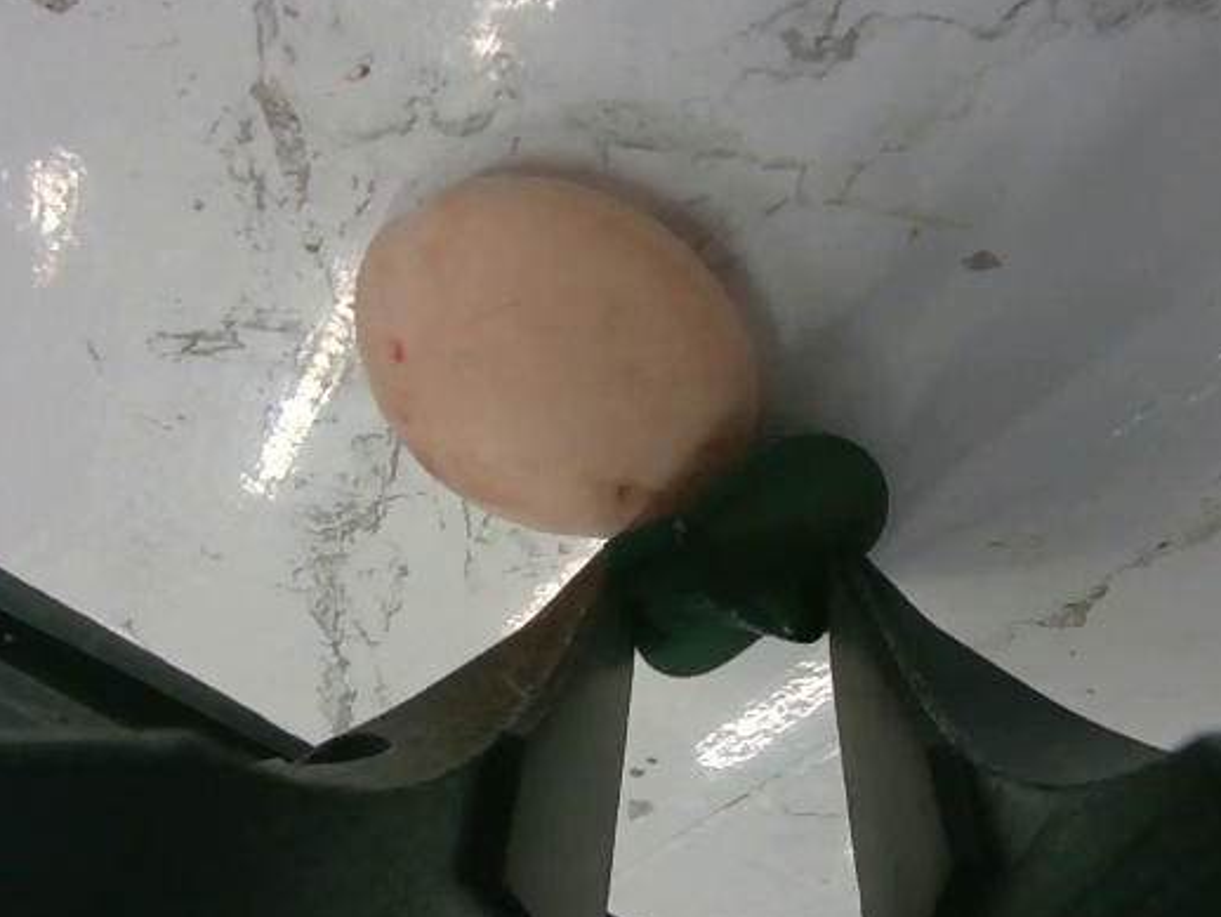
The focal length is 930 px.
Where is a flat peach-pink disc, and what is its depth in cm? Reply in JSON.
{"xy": [555, 378], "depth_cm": 12.3}
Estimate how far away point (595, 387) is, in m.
0.122
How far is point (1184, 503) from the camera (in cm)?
13.1
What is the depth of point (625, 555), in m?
0.134
